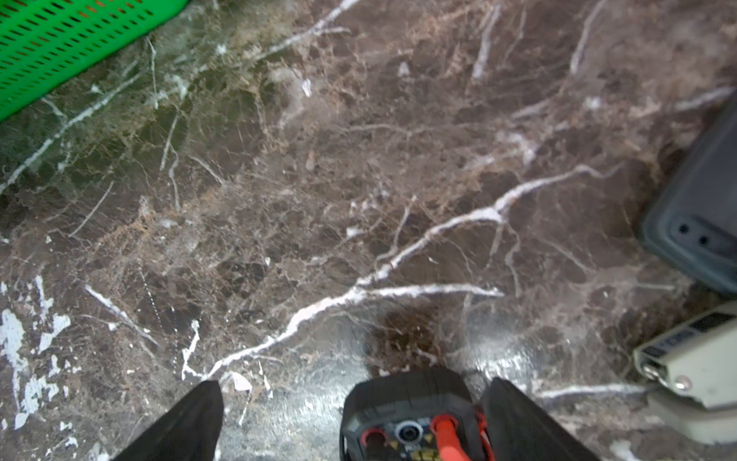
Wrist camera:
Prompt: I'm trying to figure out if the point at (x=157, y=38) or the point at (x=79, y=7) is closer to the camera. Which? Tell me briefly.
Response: It's the point at (x=79, y=7).

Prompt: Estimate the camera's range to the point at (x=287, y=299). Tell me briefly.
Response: I'd say 20.1 centimetres.

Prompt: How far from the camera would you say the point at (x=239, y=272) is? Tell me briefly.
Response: Roughly 20.7 centimetres from the viewpoint.

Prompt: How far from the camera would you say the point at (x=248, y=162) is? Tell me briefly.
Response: Depth: 20.7 centimetres.

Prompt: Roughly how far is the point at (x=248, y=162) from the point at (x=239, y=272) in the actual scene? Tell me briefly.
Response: approx 7.7 centimetres

